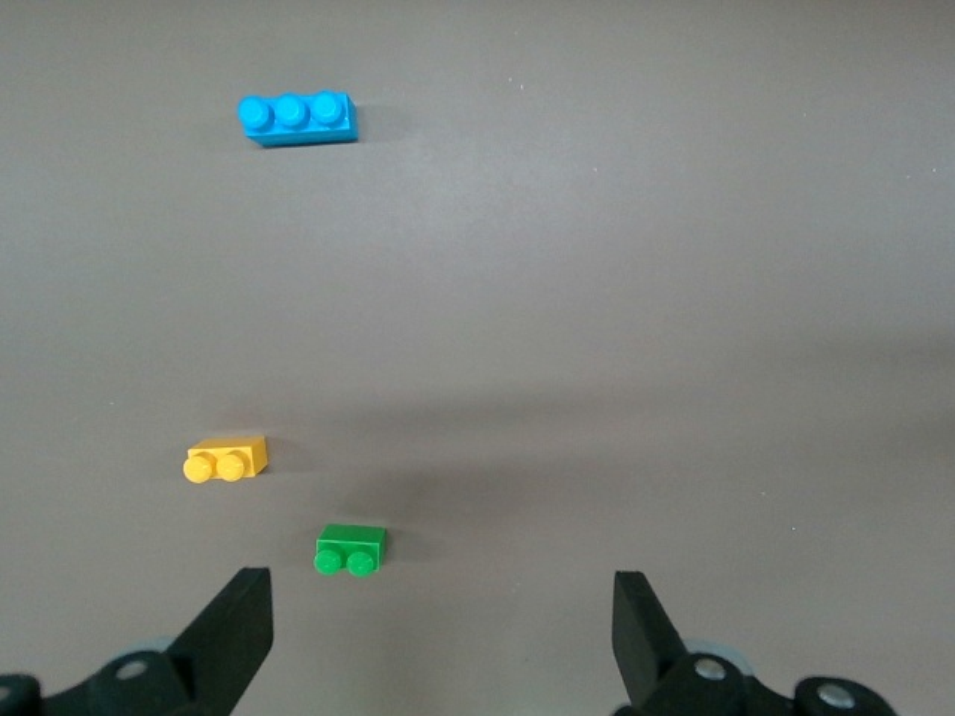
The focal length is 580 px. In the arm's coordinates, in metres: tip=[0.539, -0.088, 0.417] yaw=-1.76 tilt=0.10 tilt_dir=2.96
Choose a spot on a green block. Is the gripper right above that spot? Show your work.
Green block: pixel (346, 545)
Going straight down, the gripper lands at: (471, 349)
Gap right in the picture: about -0.127 m
Gap up in the picture: about -0.187 m
Picture right, in the arm's axes = (cos(yaw), sin(yaw)) = (cos(-1.76), sin(-1.76)) = (-0.188, -0.982)
Picture up, in the arm's axes = (-sin(yaw), cos(yaw)) = (0.982, -0.188)
Move = gap right * picture right + gap up * picture up = -0.127 * (-0.188, -0.982) + (-0.187) * (0.982, -0.188) = (-0.160, 0.160) m
Goal = tip + move = (0.539, -0.088) + (-0.160, 0.160) = (0.379, 0.072) m
Distance to move = sqrt((-0.160)^2 + 0.160^2) = 0.226 m
Lined up (within 0.02 m)? 0.226 >= 0.02, so no
